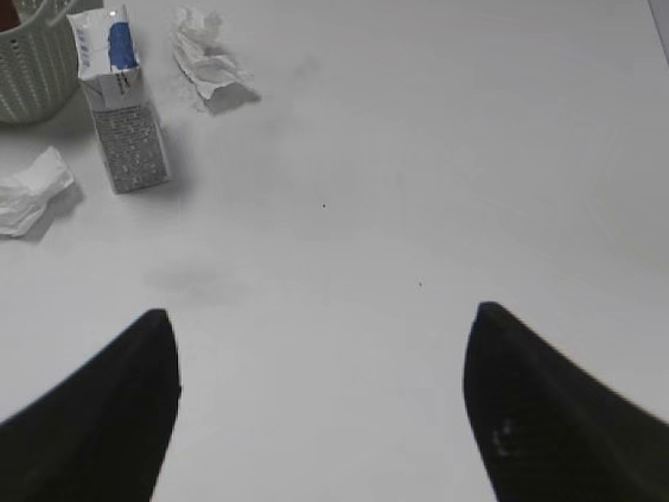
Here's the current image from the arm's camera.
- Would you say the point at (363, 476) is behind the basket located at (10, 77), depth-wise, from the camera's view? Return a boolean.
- false
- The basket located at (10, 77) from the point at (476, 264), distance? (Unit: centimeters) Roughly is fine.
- 34 cm
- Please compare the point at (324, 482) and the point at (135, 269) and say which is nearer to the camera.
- the point at (324, 482)
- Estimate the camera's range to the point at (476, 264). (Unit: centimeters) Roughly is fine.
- 41 cm
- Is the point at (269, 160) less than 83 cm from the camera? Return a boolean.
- true
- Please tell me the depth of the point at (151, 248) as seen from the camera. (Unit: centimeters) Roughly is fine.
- 40 cm
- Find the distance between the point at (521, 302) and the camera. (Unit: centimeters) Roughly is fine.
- 39 cm
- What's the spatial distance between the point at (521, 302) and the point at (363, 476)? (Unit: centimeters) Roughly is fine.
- 16 cm
